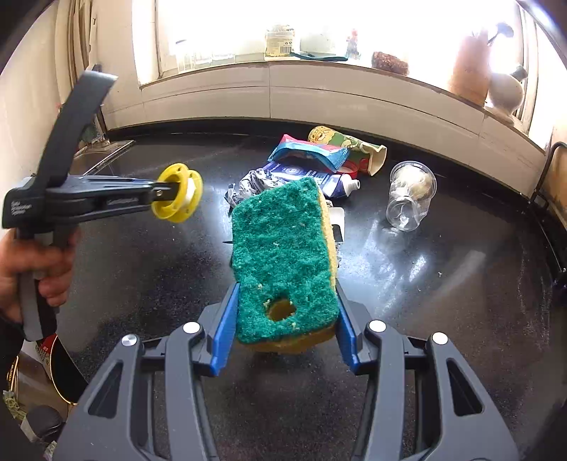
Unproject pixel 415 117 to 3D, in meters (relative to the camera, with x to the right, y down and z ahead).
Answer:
(0.245, -0.216, 0.314)

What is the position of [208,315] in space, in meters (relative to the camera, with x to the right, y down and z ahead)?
(-0.034, 0.037, 0.088)

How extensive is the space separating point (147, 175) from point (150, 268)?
23.7cm

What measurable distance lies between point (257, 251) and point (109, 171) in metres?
0.502

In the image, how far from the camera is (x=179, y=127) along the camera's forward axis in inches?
19.67

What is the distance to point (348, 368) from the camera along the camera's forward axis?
5.26 inches

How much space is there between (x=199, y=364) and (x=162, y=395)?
0.111m

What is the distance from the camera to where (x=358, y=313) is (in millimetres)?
88

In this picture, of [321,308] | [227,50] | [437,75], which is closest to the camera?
[321,308]

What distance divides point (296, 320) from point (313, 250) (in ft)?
0.123

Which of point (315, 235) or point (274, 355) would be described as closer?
point (315, 235)

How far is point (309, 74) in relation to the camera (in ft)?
1.099

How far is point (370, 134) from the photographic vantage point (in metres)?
0.371

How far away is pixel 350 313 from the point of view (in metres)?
0.088

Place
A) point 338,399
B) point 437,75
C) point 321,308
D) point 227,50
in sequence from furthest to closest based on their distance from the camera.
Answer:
point 227,50 → point 437,75 → point 338,399 → point 321,308

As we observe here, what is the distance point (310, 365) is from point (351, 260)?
109 millimetres

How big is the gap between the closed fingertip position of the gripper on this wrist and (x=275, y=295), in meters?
0.023

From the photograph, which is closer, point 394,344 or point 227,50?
point 394,344

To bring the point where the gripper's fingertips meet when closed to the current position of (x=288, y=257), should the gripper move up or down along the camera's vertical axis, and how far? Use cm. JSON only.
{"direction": "up", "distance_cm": 2.3}

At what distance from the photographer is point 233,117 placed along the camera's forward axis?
44.6cm

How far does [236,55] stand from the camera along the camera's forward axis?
38.9 centimetres

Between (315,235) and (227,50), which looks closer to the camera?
(315,235)

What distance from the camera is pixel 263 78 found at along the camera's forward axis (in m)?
0.366

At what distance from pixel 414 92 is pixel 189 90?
1.676ft

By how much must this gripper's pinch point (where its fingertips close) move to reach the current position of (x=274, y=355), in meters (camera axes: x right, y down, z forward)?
(-0.009, 0.055, 0.013)

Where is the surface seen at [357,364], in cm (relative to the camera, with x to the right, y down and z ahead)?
(2.6, 4.7, 6.4)

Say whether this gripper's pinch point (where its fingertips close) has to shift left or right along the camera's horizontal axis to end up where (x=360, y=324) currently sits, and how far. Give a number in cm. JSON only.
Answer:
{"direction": "right", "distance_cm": 3.0}
